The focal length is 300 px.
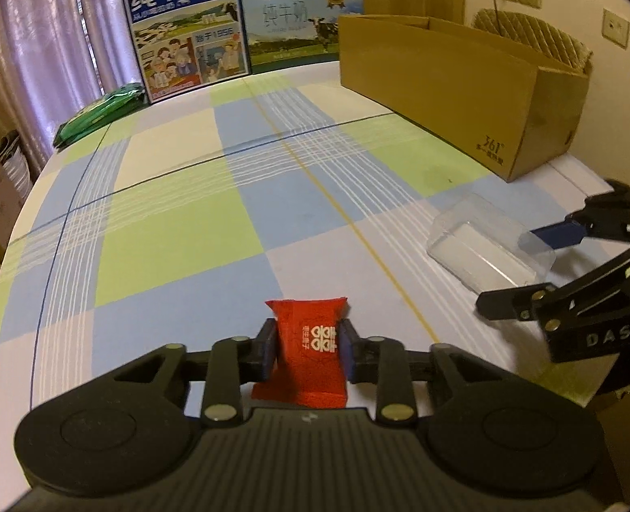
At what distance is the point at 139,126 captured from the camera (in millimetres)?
424

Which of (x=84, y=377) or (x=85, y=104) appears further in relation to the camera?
(x=85, y=104)

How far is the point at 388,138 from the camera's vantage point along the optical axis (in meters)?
0.33

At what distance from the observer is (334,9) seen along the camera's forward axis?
1.600 ft

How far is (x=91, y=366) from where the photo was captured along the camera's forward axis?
0.16m

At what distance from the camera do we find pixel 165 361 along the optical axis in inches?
3.18

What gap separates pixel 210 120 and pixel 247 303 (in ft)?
1.09

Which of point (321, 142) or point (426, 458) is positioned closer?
point (426, 458)

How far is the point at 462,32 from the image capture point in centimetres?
37.7

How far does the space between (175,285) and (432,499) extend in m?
0.21

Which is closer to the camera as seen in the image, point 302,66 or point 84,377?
point 84,377

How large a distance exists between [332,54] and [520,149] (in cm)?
50.9

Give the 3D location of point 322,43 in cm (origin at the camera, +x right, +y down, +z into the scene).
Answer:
(1.9, -46.3, 54.1)

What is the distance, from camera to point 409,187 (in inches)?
10.48

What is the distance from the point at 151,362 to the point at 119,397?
2.5 centimetres

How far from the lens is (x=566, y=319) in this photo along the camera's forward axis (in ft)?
0.31

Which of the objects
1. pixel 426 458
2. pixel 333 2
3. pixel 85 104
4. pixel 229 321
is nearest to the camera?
pixel 426 458

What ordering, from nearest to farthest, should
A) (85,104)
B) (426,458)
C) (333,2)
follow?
(426,458)
(333,2)
(85,104)

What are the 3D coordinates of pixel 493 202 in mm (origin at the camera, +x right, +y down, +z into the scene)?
(170, -50, 248)

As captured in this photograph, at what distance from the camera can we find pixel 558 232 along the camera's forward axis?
0.16 meters

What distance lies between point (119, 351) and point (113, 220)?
0.16m

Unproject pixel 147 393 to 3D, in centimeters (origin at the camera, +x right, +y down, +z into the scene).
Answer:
(-4.1, 3.4, 6.0)

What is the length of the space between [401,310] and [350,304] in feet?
0.11
